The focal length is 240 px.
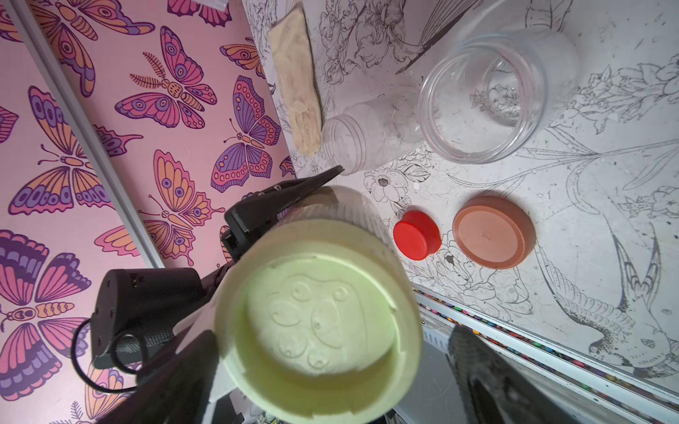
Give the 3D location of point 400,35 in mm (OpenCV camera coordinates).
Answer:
(82, -199, 295)

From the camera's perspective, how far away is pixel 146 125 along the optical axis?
21.35 inches

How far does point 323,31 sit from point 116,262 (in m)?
0.627

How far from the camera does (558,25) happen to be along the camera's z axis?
191mm

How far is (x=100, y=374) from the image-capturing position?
0.543 meters

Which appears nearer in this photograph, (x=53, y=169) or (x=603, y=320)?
(x=603, y=320)

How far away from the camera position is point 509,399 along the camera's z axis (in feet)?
0.217

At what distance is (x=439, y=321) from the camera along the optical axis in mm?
431

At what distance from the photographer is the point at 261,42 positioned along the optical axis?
0.553m

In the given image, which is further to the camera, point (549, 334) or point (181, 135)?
point (181, 135)

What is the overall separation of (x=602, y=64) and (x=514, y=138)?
0.358 feet

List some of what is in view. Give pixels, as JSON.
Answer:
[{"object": "lid", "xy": [319, 323]}]

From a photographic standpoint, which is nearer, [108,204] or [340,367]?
[340,367]

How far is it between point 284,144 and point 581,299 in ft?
2.266

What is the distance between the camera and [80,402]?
1.723 feet

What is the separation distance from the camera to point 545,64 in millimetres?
146

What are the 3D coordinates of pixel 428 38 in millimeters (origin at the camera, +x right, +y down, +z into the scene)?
(108, -179, 271)

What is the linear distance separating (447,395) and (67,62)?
3.238 feet
